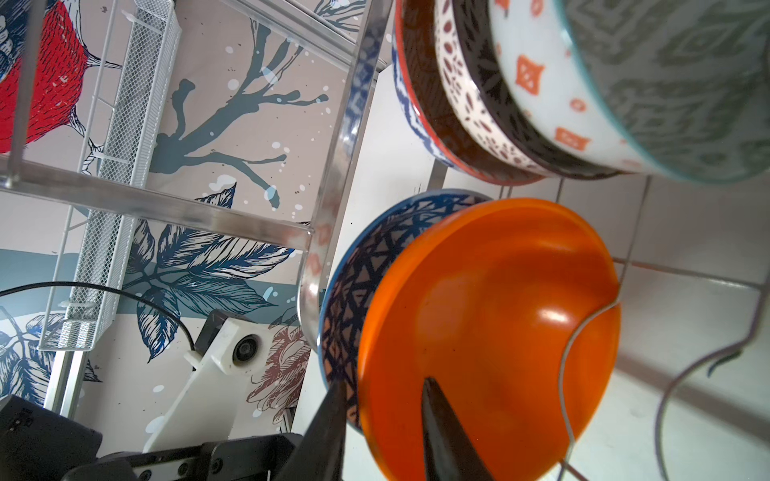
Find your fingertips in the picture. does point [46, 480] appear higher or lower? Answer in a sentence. In the picture, point [46, 480] appears lower than the fingertips.
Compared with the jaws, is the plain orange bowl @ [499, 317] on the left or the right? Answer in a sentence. Compared with the jaws, the plain orange bowl @ [499, 317] is off to the right.
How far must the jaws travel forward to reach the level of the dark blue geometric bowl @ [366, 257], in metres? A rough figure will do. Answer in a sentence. The fingertips would draw level with the dark blue geometric bowl @ [366, 257] after a forward move of 0.04 m.
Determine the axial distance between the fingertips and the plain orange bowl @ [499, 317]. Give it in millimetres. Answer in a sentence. Along the tool axis, the plain orange bowl @ [499, 317] sits beyond the tool tip by 32 mm.
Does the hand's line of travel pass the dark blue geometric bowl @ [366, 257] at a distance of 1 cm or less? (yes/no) No.
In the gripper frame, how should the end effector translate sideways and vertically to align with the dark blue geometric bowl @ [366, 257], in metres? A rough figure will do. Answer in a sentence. The in-plane displacement from the gripper axis to the dark blue geometric bowl @ [366, 257] amounts to 0.01 m left and 0.03 m up.
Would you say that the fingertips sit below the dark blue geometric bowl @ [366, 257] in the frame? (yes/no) Yes.
